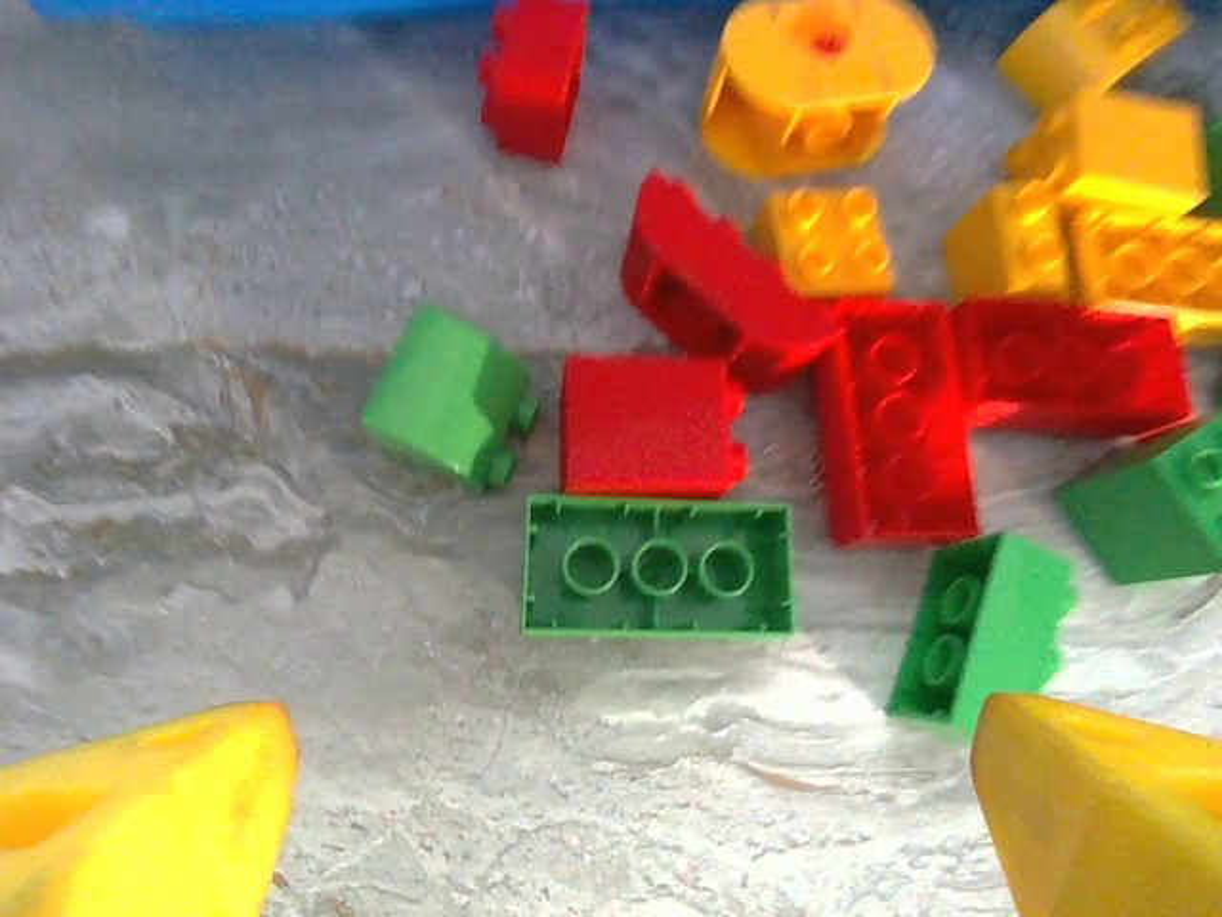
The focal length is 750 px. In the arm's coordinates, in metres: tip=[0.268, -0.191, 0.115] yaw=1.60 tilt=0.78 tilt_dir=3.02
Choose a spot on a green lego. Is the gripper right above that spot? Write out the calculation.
Green lego: at (617, 568)
Where the gripper would land: (572, 725)
Error right in the picture ~ 0.008 m
Error up in the picture ~ 0.035 m
Picture right, in the arm's axes = (cos(yaw), sin(yaw)) = (cos(1.60), sin(1.60)) = (-0.029, 1.000)
Picture up, in the arm's axes = (-sin(yaw), cos(yaw)) = (-1.000, -0.029)
Move = error right * picture right + error up * picture up = 0.008 * (-0.029, 1.000) + 0.035 * (-1.000, -0.029) = (-0.035, 0.007) m
Goal = tip + move = (0.268, -0.191) + (-0.035, 0.007) = (0.233, -0.184) m
Distance to move = sqrt((-0.035)**2 + 0.007**2) = 0.036 m
Lined up (within 0.02 m)? 0.036 >= 0.02, so no
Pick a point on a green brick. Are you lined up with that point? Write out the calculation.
Green brick: at (999, 593)
Where the gripper would land: (572, 725)
Error right in the picture ~ 0.097 m
Error up in the picture ~ 0.029 m
Picture right, in the arm's axes = (cos(yaw), sin(yaw)) = (cos(1.60), sin(1.60)) = (-0.029, 1.000)
Picture up, in the arm's axes = (-sin(yaw), cos(yaw)) = (-1.000, -0.029)
Move = error right * picture right + error up * picture up = 0.097 * (-0.029, 1.000) + 0.029 * (-1.000, -0.029) = (-0.032, 0.096) m
Goal = tip + move = (0.268, -0.191) + (-0.032, 0.096) = (0.236, -0.095) m
Distance to move = sqrt((-0.032)**2 + 0.096**2) = 0.101 m
Lined up (within 0.02 m)? 0.101 >= 0.02, so no
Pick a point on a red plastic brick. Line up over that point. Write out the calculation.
Red plastic brick: at (718, 297)
Where the gripper would land: (572, 725)
Error right in the picture ~ 0.031 m
Error up in the picture ~ 0.100 m
Picture right, in the arm's axes = (cos(yaw), sin(yaw)) = (cos(1.60), sin(1.60)) = (-0.029, 1.000)
Picture up, in the arm's axes = (-sin(yaw), cos(yaw)) = (-1.000, -0.029)
Move = error right * picture right + error up * picture up = 0.031 * (-0.029, 1.000) + 0.100 * (-1.000, -0.029) = (-0.101, 0.028) m
Goal = tip + move = (0.268, -0.191) + (-0.101, 0.028) = (0.167, -0.163) m
Distance to move = sqrt((-0.101)**2 + 0.028**2) = 0.105 m
Already lined up (within 0.02 m)? 0.105 >= 0.02, so no
